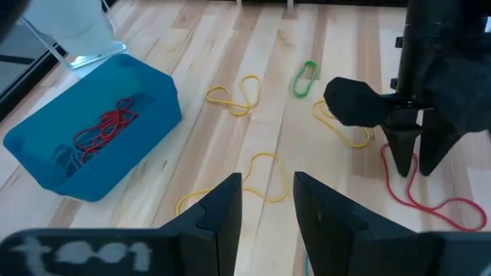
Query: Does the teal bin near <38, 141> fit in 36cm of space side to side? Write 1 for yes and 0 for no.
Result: 1
